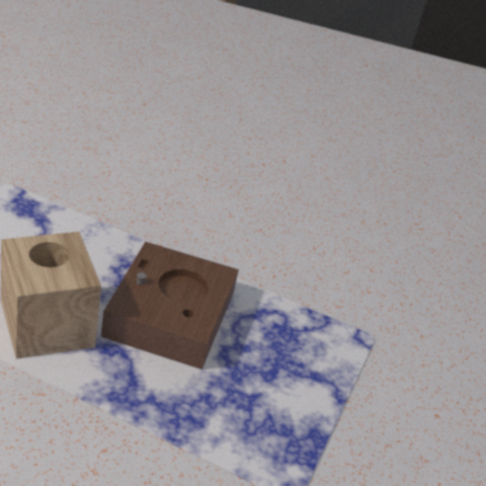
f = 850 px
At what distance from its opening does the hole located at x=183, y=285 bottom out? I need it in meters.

0.01 meters

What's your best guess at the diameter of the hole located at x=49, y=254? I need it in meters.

0.04 meters

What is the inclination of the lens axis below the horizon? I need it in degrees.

36°

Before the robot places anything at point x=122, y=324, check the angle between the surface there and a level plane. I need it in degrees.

90°

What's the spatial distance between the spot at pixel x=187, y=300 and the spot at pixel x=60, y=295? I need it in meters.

0.14 meters

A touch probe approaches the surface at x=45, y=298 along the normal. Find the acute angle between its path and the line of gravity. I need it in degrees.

89°

